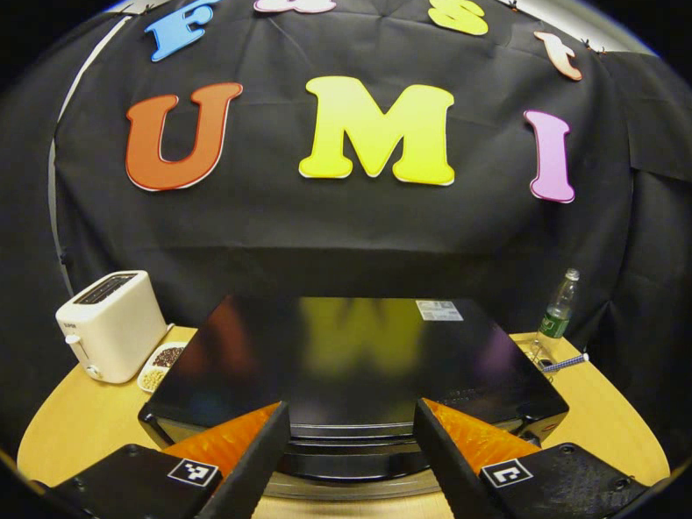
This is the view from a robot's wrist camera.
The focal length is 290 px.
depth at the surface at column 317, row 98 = 0.485 metres.
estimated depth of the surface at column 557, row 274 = 0.603 metres.
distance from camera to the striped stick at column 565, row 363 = 0.274 metres.
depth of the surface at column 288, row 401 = 0.153 metres.
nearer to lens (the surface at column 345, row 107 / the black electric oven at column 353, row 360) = The black electric oven at column 353, row 360.
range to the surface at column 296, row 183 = 0.530 metres.
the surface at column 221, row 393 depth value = 0.155 metres.
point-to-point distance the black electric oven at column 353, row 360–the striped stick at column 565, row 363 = 0.317 metres.
